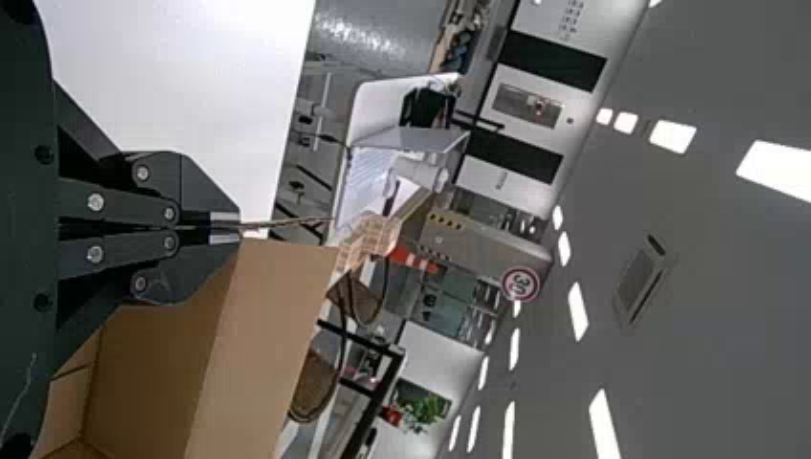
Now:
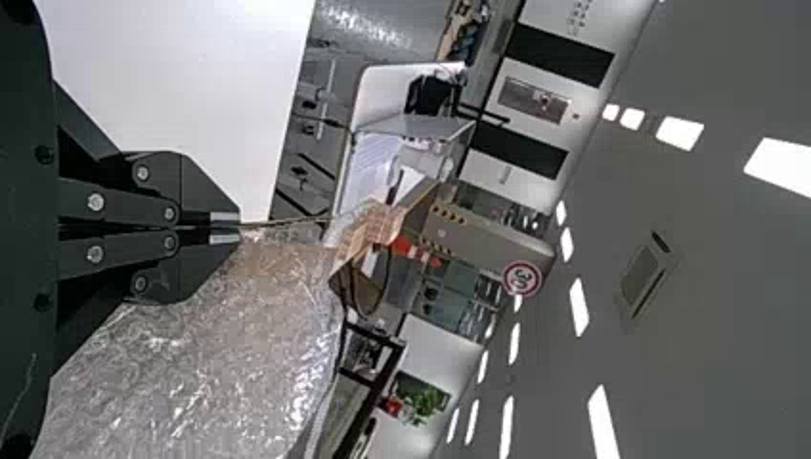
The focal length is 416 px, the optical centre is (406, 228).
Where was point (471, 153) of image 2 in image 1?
[467, 160]
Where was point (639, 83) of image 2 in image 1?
[633, 87]
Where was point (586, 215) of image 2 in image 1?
[582, 219]
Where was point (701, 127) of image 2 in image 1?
[694, 130]
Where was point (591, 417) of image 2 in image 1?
[593, 421]
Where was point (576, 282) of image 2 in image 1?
[575, 285]
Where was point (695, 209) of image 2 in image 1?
[690, 211]
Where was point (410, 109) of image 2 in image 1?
[404, 122]
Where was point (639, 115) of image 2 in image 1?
[633, 119]
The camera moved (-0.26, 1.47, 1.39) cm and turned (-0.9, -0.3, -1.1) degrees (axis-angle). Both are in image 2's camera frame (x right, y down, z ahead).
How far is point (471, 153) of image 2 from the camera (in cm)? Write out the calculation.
In image 1: (467, 160)
Lens distortion: small
Corrected for the turn = (467, 160) rotated by (0.9, 0.3, 1.1) degrees = (471, 154)
Shift in y = 154 - 153 = 1 px, too small to triangulate
Depth: about 1099.5 cm
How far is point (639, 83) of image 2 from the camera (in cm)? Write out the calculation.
In image 1: (633, 87)
Lens distortion: small
Corrected for the turn = (633, 87) rotated by (0.9, 0.3, 1.1) degrees = (640, 84)
Shift in x = 640 - 639 = 1 px, too small to triangulate
Depth: about 742.8 cm
